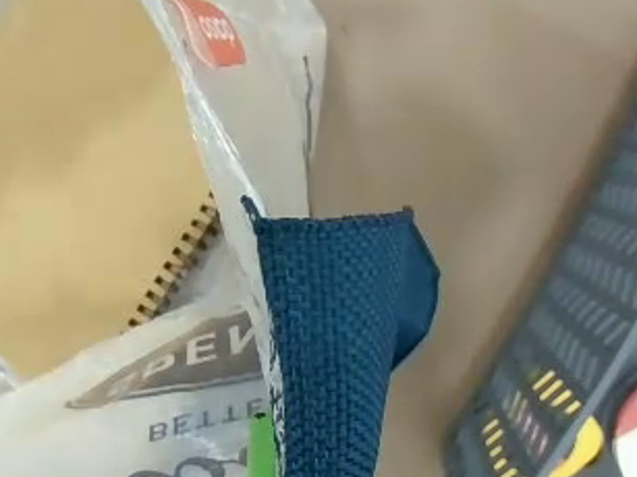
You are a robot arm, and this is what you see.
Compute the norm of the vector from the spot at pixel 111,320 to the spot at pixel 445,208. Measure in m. Approximately 0.178 m
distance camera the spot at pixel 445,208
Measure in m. Approximately 0.367 m
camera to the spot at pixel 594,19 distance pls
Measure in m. Approximately 0.354 m
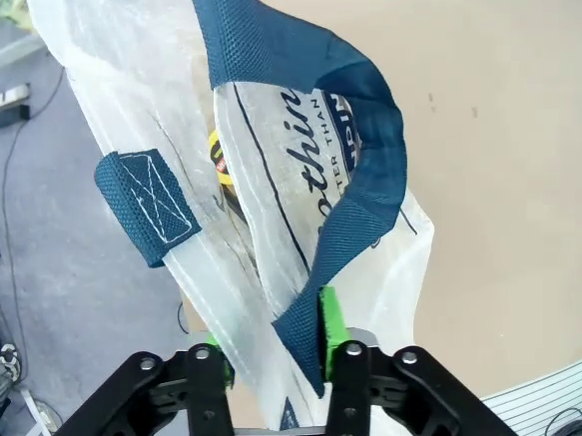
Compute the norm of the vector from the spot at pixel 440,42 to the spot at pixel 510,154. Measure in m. Approximately 0.158 m
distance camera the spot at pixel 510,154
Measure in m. Approximately 0.381 m
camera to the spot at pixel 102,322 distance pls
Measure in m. Approximately 1.397 m
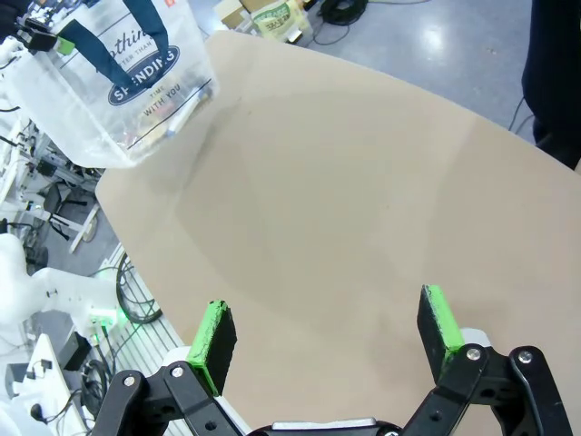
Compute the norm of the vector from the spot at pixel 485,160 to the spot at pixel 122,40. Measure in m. Approximately 0.588 m
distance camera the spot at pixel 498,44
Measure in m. Approximately 1.329 m
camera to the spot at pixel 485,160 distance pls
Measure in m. Approximately 0.409 m
